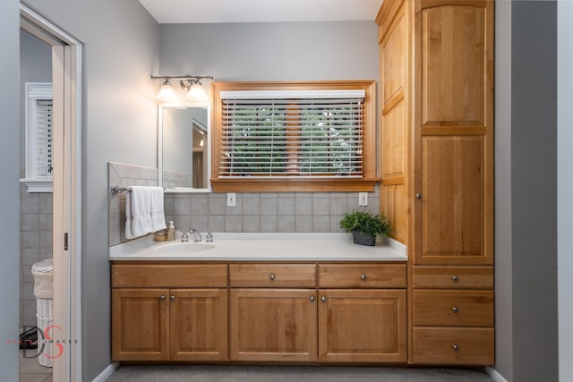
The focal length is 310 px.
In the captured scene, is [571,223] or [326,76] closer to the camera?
[571,223]

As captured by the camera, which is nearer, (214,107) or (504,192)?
(504,192)

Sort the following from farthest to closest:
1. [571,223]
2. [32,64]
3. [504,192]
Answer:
1. [32,64]
2. [504,192]
3. [571,223]

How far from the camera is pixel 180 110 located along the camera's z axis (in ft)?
8.89

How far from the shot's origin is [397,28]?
2.23 m

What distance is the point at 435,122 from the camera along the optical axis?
197 cm

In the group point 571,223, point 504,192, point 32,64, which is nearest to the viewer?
point 571,223

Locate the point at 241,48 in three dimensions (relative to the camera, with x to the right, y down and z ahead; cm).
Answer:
(-39, -123, 266)

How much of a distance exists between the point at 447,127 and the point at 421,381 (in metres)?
1.63

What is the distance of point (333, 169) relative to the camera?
104 inches

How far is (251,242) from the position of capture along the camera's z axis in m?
2.52

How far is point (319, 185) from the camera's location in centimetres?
263

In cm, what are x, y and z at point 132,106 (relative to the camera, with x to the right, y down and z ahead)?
(-115, -64, 230)

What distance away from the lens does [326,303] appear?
79.8 inches

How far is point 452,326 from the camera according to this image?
197 centimetres

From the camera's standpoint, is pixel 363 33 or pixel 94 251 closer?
pixel 94 251

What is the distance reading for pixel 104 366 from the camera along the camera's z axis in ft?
6.45

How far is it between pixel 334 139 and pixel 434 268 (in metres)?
1.27

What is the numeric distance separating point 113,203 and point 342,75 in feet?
6.69

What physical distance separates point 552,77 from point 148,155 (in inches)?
106

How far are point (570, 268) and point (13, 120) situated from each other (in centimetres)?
158

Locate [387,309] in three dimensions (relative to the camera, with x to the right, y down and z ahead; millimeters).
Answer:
(661, 782, 2016)

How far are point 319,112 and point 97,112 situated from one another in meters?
1.63
